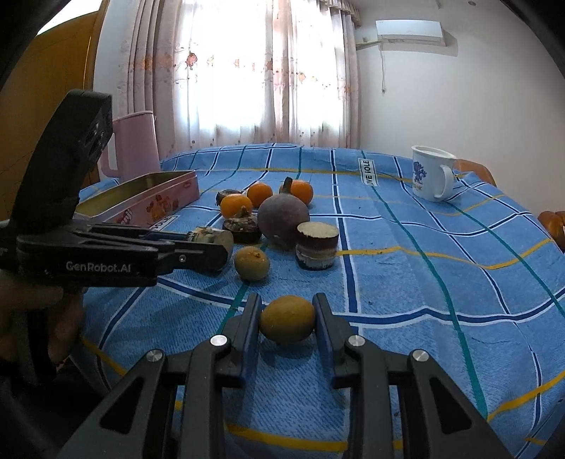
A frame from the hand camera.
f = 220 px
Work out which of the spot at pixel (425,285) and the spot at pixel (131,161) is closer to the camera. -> the spot at pixel (425,285)
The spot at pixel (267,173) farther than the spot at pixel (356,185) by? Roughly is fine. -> 7 cm
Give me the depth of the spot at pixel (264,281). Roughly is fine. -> 16 cm
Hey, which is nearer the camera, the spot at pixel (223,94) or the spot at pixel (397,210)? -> the spot at pixel (397,210)
